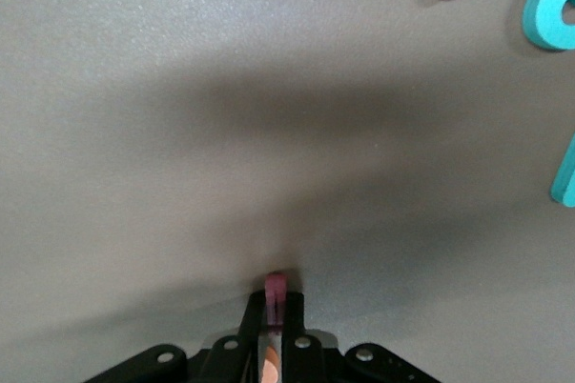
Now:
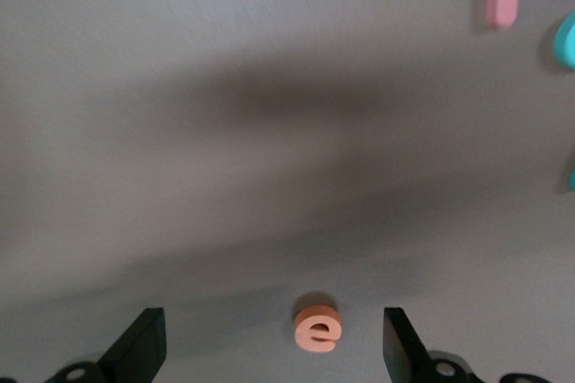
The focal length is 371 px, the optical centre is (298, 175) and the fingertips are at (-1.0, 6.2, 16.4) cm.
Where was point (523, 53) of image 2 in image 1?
[485, 32]
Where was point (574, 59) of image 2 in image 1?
[549, 37]
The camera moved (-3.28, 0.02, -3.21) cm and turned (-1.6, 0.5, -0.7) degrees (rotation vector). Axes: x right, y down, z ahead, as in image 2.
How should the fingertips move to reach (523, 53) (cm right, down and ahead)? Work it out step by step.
Same point in image 1: (485, 32)
Lens distortion: small
Corrected for the turn = (485, 32) rotated by (1.6, -0.5, 0.7) degrees = (485, 23)
Shift in x = 485 - 523 = -38 px
Pixels from centre = 485 - 298 = 187 px
Depth = (focal length * move right - pixels from centre * move ahead) / shift = (371 * (-3.28) - 187 * (-3.21)) / (-38) = (-1216.88 - (-600.27)) / (-38) = -616.61 / (-38) = 16.2 cm
Right of the camera = (x - centre x) * depth / focal length = (523 - 298) * 16.2 / 371 = 9.8 cm
Down from the camera = (y - centre y) * depth / focal length = (53 - 175) * 16.2 / 371 = -5.3 cm
Offset = (right, down, depth) - fingertips = (9.8, -5.3, 16.2) - (-1.0, 6.2, 16.4) = (10.8, -11.5, -0.2) cm
Is that point where the fingertips would close? no
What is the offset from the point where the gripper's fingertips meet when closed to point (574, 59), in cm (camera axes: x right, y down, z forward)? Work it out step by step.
Same point in image 1: (549, 37)
Lens distortion: small
Corrected for the turn = (549, 37) rotated by (1.6, -0.5, 0.7) degrees = (549, 29)
Shift in y = 29 - 59 = -30 px
Pixels from centre = 29 - 175 = -146 px
Depth = (focal length * move down - pixels from centre * move ahead) / shift = (371 * 0.02 - (-146) * (-3.21)) / (-30) = (7.42 - 468.66) / (-30) = -461.24 / (-30) = 15.4 cm
Right of the camera ~ 11.6 cm
Down from the camera ~ -4.9 cm
Offset = (right, down, depth) - fingertips = (11.6, -4.9, 15.4) - (-1.0, 6.2, 16.4) = (12.6, -11.1, -1.0) cm
Is that point where the fingertips would close? no
